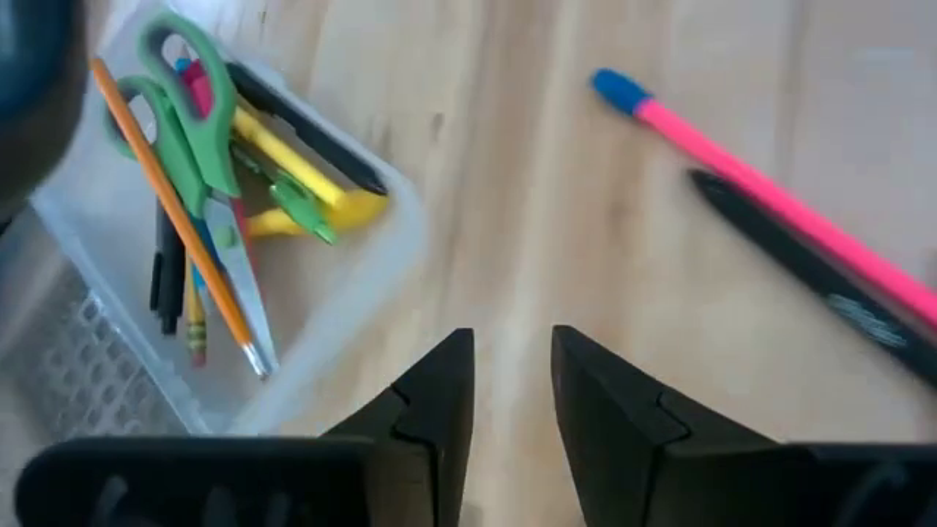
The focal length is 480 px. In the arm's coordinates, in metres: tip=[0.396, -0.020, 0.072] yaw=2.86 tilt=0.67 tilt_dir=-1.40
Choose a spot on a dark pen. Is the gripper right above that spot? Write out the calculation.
Dark pen: pixel (864, 314)
Going straight down, the gripper lands at: (565, 365)
Error right in the image: about 0.094 m
Error up in the image: about 0.014 m
Image right, in the arm's axes = (cos(yaw), sin(yaw)) = (cos(2.86), sin(2.86)) = (-0.961, 0.278)
Image up, in the arm's axes = (-sin(yaw), cos(yaw)) = (-0.278, -0.961)
Move = error right * image right + error up * image up = 0.094 * (-0.961, 0.278) + 0.014 * (-0.278, -0.961) = (-0.094, 0.013) m
New position = tip + move = (0.396, -0.020) + (-0.094, 0.013) = (0.302, -0.007) m
Distance to move = sqrt((-0.094)^2 + 0.013^2) = 0.095 m
Lined up (within 0.02 m)? 0.095 >= 0.02, so no
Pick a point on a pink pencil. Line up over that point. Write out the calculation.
Pink pencil: pixel (622, 92)
Going straight down, the gripper lands at: (565, 365)
Error right in the image: about 0.029 m
Error up in the image: about 0.101 m
Image right, in the arm's axes = (cos(yaw), sin(yaw)) = (cos(2.86), sin(2.86)) = (-0.961, 0.278)
Image up, in the arm's axes = (-sin(yaw), cos(yaw)) = (-0.278, -0.961)
Move = error right * image right + error up * image up = 0.029 * (-0.961, 0.278) + 0.101 * (-0.278, -0.961) = (-0.056, -0.089) m
New position = tip + move = (0.396, -0.020) + (-0.056, -0.089) = (0.340, -0.109) m
Distance to move = sqrt((-0.056)^2 + (-0.089)^2) = 0.105 m
Lined up before moving (within 0.02 m)? 0.105 >= 0.02, so no
